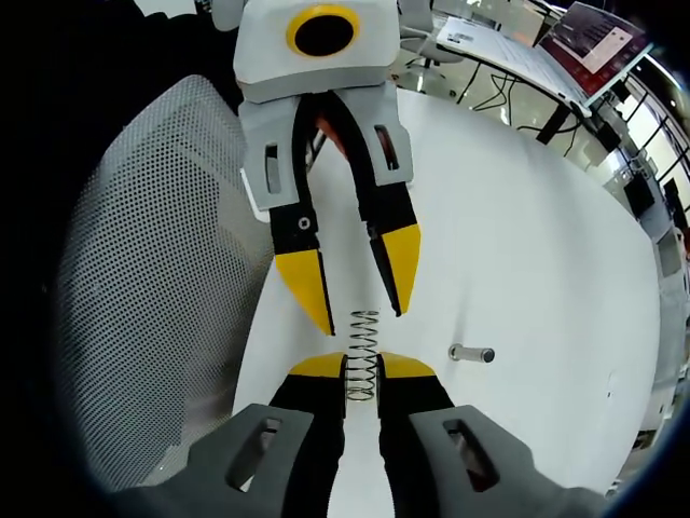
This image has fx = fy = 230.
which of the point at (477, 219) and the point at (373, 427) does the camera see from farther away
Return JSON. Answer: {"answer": "point at (477, 219)"}
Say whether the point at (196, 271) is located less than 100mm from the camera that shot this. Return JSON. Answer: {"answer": false}
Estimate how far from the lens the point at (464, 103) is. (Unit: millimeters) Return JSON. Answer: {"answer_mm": 1593}
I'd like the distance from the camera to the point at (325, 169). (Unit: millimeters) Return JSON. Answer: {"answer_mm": 259}
